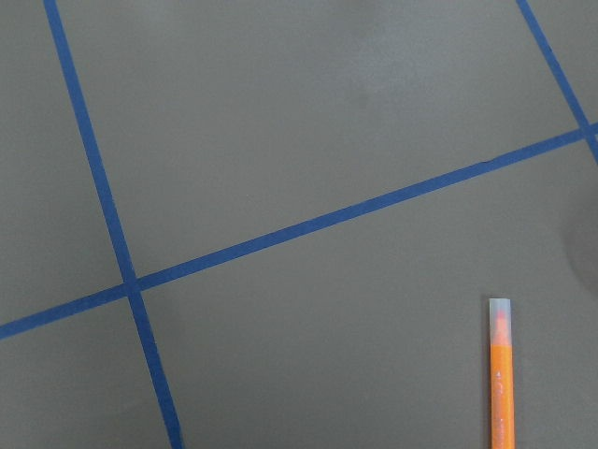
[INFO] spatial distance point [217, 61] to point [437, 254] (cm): 24.5
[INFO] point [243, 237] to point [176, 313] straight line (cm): 7.8
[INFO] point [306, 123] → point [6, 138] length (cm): 24.4
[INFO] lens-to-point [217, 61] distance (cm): 36.9
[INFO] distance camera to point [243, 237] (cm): 34.6
